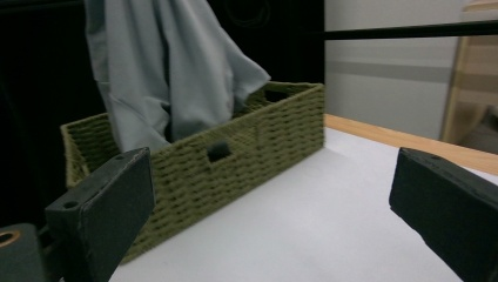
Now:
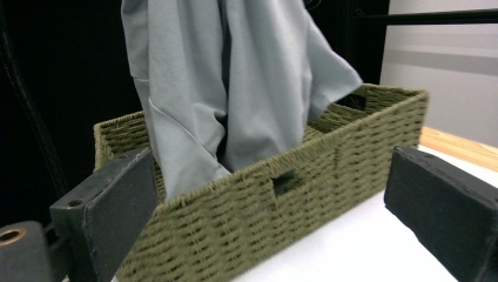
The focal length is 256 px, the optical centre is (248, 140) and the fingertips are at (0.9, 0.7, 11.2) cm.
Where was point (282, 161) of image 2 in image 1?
[212, 134]
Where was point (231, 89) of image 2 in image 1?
[171, 85]
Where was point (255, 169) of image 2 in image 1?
[191, 140]
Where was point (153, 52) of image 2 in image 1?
[111, 59]
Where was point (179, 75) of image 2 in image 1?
[131, 75]
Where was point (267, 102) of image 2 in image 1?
[199, 95]
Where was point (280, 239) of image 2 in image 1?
[218, 198]
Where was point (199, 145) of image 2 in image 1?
[149, 125]
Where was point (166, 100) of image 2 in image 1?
[122, 92]
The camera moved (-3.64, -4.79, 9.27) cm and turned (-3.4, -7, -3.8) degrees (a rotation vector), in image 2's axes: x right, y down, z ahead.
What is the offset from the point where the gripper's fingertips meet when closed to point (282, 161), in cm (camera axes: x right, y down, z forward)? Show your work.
In image 1: (212, 134)
Lens distortion: small
Without the rotation = (212, 134) rotated by (3.4, 7, 3.8) degrees = (244, 118)
Parallax in y = 118 - 161 = -43 px
Pixels from centre = 118 - 140 = -22 px
Depth = (focal length × move down - pixels from centre × move ahead) / parallax = (256 × (-4.79) - (-22) × 9.27) / (-43) = (-1226.24 - (-203.94)) / (-43) = -1022.3 / (-43) = 23.8 cm
Right of the camera = (x - centre x) × depth / focal length = (282 - 248) × 23.8 / 256 = 3.2 cm
Down from the camera = (y - centre y) × depth / focal length = (161 - 140) × 23.8 / 256 = 2.0 cm
From the fingertips = (right, down, depth) - fingertips = (3.2, 2.0, 23.8) - (0.9, 0.7, 11.2) = (2.3, 1.3, 12.6) cm
Between the fingers? no
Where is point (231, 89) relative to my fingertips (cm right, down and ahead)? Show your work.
In image 1: (171, 85)
Lens distortion: small
Without the rotation = (171, 85) rotated by (3.4, 7, 3.8) degrees = (207, 67)
Parallax in x = 207 - 231 = -24 px
Pixels from centre = 207 - 248 = -41 px
Depth = (focal length × move right - pixels from centre × move ahead) / parallax = (256 × (-3.64) - (-41) × 9.27) / (-24) = (-931.84 - (-380.07)) / (-24) = -551.77 / (-24) = 23.0 cm
Right of the camera = (x - centre x) × depth / focal length = (231 - 248) × 23.0 / 256 = -1.5 cm
Down from the camera = (y - centre y) × depth / focal length = (89 - 140) × 23.0 / 256 = -4.6 cm
From the fingertips = (right, down, depth) - fingertips = (-1.5, -4.6, 23.0) - (0.9, 0.7, 11.2) = (-2.4, -5.3, 11.8) cm
Between the fingers? no
